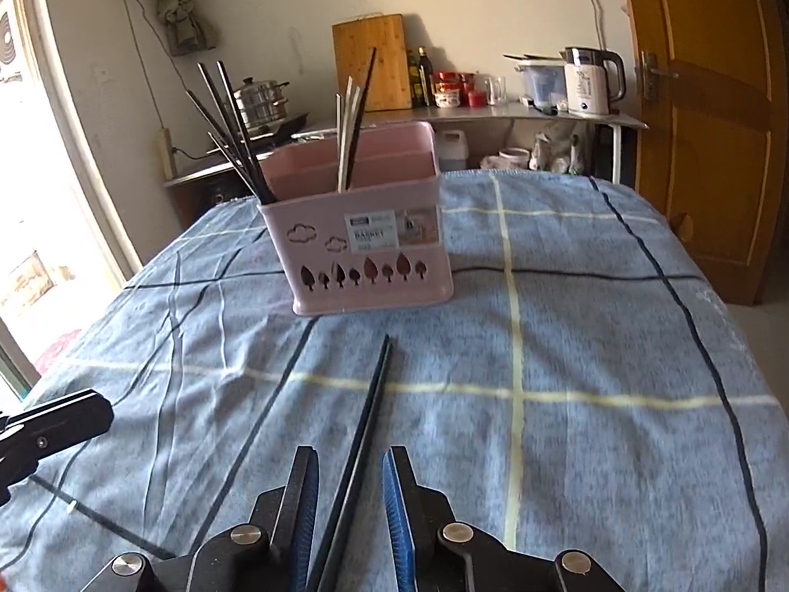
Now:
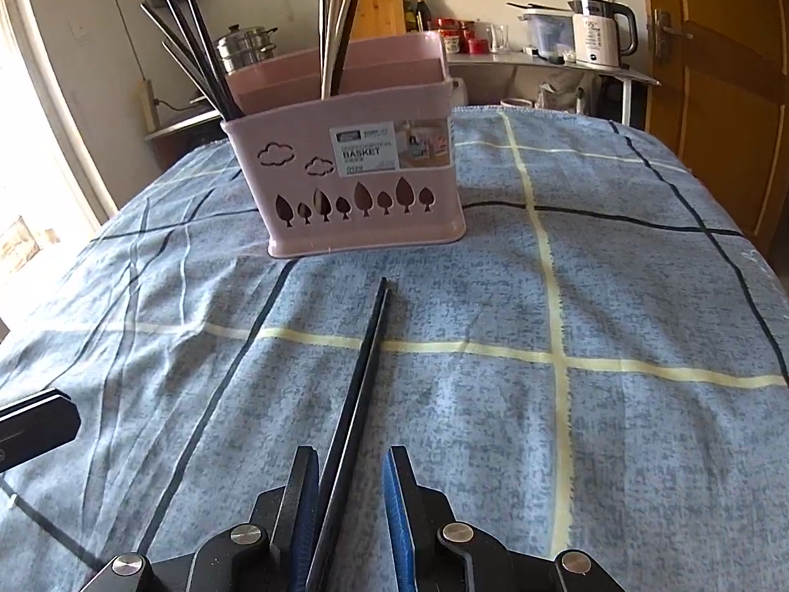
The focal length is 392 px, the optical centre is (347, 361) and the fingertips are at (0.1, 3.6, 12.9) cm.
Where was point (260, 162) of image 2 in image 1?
[289, 239]
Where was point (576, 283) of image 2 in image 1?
[537, 335]
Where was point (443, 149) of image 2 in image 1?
[433, 230]
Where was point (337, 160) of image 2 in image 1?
[350, 240]
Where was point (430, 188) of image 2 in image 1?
[424, 261]
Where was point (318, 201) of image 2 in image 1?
[334, 271]
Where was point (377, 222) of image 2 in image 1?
[381, 288]
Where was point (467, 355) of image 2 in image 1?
[447, 393]
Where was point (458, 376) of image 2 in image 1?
[440, 408]
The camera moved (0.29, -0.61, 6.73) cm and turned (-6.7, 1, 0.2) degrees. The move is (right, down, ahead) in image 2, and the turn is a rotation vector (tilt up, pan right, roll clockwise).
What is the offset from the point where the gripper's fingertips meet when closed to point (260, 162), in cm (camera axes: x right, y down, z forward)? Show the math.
Match in image 1: (289, 239)
Lens distortion: too large to triangulate
Estimated depth ≈ 22.7 cm
Right of the camera ≈ -5.6 cm
Down from the camera ≈ -13.0 cm
Offset = (right, down, depth) - fingertips = (-5.6, -13.0, 22.7) - (0.1, 3.6, 12.9) = (-5.7, -16.6, 9.8) cm
If I closed now, would that point be between the fingertips? no
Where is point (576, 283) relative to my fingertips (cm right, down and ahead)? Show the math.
Match in image 1: (537, 335)
Lens distortion: too large to triangulate
Estimated depth ≈ 19.4 cm
Right of the camera ≈ 13.1 cm
Down from the camera ≈ -4.5 cm
Offset = (right, down, depth) - fingertips = (13.1, -4.5, 19.4) - (0.1, 3.6, 12.9) = (13.0, -8.1, 6.5) cm
If I closed now, would that point be between the fingertips? no
